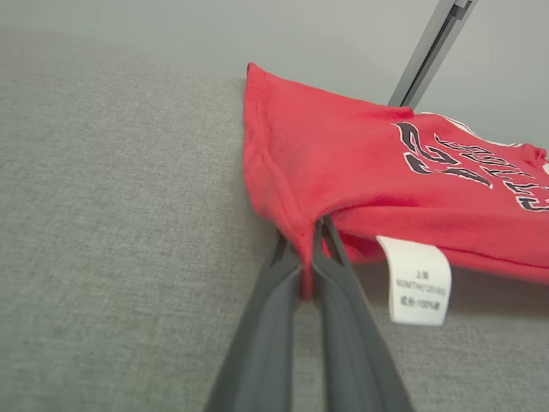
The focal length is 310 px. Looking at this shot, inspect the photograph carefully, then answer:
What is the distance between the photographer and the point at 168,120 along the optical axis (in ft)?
0.794

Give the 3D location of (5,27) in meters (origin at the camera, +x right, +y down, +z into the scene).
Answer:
(-0.282, -0.187, 0.340)

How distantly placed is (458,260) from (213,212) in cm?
12.9

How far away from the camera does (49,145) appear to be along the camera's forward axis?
0.197m

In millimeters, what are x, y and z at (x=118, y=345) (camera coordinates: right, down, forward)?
(-59, 53, 126)

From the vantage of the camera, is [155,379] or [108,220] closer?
[155,379]

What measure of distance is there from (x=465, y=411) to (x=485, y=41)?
0.693m

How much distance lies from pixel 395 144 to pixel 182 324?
20.6cm

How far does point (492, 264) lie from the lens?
0.424 feet

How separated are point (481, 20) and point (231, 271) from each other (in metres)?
0.689

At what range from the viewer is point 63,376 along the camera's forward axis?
0.116 m

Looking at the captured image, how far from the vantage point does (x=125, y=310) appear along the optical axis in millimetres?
135

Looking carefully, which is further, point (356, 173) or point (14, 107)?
point (14, 107)

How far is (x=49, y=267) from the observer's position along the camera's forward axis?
5.60 inches

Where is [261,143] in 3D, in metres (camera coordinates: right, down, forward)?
(-0.008, -0.043, 0.212)

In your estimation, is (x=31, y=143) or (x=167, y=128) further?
(x=167, y=128)

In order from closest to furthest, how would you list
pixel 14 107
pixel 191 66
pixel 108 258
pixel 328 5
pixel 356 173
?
pixel 108 258, pixel 356 173, pixel 14 107, pixel 191 66, pixel 328 5

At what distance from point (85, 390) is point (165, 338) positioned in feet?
0.097

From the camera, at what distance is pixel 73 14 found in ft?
2.028

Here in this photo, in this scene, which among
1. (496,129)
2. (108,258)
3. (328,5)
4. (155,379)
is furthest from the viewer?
(496,129)

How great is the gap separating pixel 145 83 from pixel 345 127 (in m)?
0.183

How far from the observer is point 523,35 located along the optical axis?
0.537m

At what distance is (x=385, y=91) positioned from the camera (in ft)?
2.144
